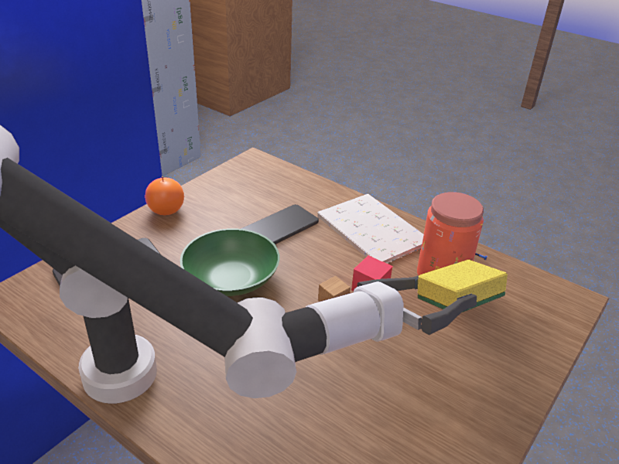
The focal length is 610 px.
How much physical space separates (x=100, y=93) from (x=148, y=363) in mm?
791

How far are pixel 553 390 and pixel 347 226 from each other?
43.0 centimetres

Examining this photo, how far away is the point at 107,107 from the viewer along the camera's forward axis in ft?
4.51

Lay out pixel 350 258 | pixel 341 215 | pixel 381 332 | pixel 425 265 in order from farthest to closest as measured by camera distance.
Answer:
pixel 341 215
pixel 350 258
pixel 425 265
pixel 381 332

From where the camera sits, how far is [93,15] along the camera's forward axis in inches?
49.46

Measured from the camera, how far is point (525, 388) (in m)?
0.81

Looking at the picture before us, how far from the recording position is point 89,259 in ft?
1.94

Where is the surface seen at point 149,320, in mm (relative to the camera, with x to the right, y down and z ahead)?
(-232, 129, 880)

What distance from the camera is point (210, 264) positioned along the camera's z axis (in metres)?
0.98

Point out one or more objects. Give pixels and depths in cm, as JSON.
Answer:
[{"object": "phone", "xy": [284, 223], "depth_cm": 107.5}, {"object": "block", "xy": [333, 289], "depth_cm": 90.0}, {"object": "book", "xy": [372, 229], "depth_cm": 106.9}, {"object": "bowl", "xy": [231, 260], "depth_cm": 99.2}]

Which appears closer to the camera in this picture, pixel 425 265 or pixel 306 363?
pixel 306 363

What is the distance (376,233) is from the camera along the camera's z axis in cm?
106.1

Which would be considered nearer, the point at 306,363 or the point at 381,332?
the point at 381,332

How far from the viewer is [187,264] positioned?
94.7 centimetres

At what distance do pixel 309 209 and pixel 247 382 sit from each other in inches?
21.69

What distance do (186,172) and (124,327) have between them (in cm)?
222.2

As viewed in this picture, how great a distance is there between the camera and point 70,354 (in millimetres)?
822

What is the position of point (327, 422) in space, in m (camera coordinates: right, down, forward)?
(0.023, 0.236, 0.750)
